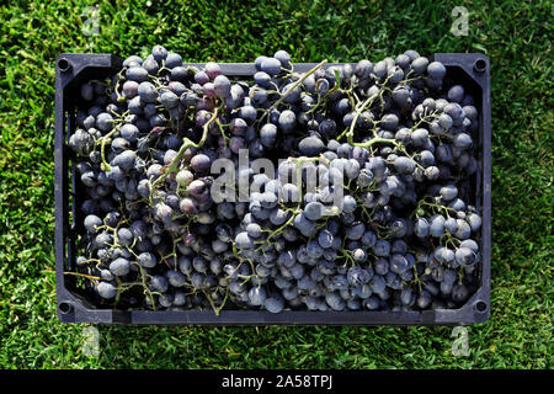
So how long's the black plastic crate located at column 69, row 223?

Roughly 50.0 centimeters at its longest.

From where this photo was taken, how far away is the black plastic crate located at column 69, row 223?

Maybe 99.4 centimeters.

